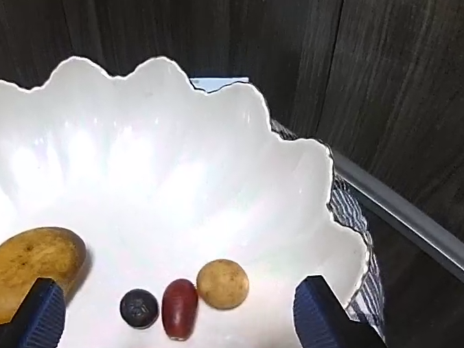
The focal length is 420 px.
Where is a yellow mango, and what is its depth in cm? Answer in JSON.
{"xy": [21, 268], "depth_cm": 20.6}
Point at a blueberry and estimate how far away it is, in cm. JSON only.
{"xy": [138, 307], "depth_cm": 21.5}
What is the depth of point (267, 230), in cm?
23.2
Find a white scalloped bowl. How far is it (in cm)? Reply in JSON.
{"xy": [103, 166], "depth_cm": 28.7}
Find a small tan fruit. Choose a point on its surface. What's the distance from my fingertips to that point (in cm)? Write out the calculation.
Where the fingertips would meet: pixel (181, 287), depth ≈ 12.9 cm
Small tan fruit: pixel (222, 283), depth ≈ 21.1 cm
Ahead = object depth − fingertip depth = 21.1 − 12.9 = 8.2 cm
Right of the fingertips ≈ 2.2 cm
Down from the fingertips ≈ 2.1 cm
Total distance = √(ahead² + right² + down²) = √(8.2² + 2.2² + 2.1²) = 8.7 cm
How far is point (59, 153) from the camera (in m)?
0.29
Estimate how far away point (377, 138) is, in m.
0.32
